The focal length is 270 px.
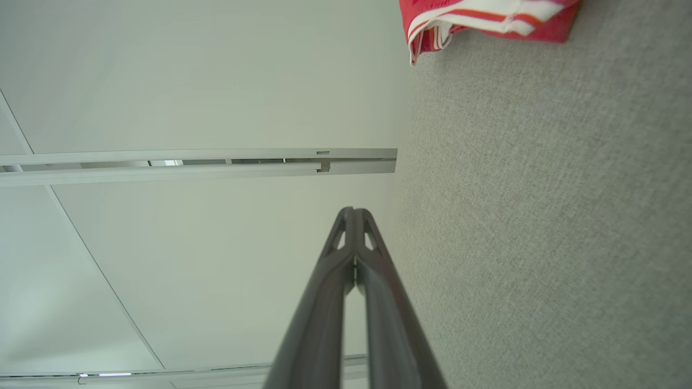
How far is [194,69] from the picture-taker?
22.35 inches

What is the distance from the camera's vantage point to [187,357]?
3.286ft

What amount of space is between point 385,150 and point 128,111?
0.621 metres

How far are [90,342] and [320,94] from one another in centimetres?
116.7

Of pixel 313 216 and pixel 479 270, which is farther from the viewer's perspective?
pixel 313 216

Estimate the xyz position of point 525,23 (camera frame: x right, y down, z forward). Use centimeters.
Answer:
(7.8, -7.5, 11.4)

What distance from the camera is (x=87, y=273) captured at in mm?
756

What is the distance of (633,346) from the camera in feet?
0.343

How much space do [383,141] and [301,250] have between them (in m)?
0.416

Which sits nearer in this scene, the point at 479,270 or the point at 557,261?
the point at 557,261

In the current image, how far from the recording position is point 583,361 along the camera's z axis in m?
0.127

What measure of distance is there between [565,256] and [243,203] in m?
0.714

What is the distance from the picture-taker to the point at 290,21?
557mm

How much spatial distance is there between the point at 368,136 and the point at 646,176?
0.634m

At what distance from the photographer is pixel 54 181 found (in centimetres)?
62.0

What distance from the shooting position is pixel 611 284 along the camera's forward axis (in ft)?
0.372

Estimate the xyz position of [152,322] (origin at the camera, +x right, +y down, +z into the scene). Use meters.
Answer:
(-0.672, 0.440, 0.889)

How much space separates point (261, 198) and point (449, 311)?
59.1 centimetres

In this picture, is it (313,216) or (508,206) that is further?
(313,216)

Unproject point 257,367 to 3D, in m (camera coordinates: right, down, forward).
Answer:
(-0.373, 0.714, 1.084)

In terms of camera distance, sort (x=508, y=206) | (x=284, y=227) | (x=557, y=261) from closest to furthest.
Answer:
(x=557, y=261) < (x=508, y=206) < (x=284, y=227)

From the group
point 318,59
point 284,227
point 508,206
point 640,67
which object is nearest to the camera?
point 640,67

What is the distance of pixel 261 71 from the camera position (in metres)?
0.591
